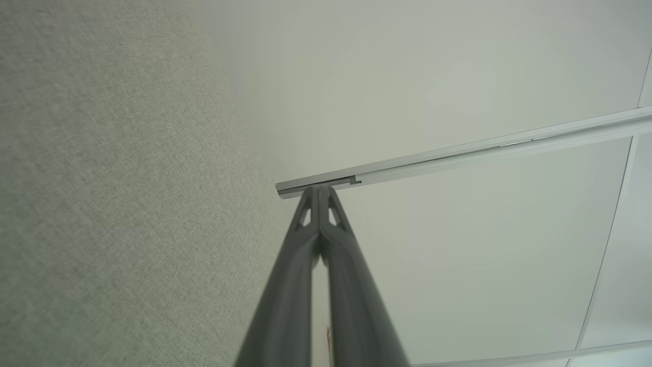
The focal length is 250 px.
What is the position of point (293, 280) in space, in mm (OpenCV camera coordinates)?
(-8, 28, 65)

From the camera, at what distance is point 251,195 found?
0.345m

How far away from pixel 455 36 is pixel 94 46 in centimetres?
66.4

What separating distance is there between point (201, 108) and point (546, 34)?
2.464ft

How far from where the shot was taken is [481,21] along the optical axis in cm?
55.7

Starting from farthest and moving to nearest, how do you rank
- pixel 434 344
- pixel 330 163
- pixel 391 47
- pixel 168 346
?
pixel 434 344 > pixel 330 163 > pixel 391 47 > pixel 168 346

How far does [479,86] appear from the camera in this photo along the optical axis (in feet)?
2.027

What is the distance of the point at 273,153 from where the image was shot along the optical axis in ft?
2.445

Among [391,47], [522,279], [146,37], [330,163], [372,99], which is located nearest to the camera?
[146,37]

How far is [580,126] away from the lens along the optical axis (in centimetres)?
63.4

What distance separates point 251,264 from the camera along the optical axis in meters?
0.305

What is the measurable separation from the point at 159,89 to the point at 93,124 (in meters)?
0.076

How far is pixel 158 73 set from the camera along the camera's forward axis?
0.744 ft

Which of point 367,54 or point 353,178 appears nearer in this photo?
point 367,54

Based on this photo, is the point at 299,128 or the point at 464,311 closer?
the point at 299,128

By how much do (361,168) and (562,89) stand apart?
0.542 meters

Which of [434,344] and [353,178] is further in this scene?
[434,344]

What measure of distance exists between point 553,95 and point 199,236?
0.831m

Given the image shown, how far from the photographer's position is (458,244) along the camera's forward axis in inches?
32.47

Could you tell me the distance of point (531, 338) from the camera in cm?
95.3

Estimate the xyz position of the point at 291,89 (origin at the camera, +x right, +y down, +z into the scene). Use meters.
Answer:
(-0.088, -0.226, 0.660)

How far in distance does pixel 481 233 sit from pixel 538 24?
0.592 meters

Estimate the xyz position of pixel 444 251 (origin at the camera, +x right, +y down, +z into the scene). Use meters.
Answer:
(0.406, 0.260, 0.842)
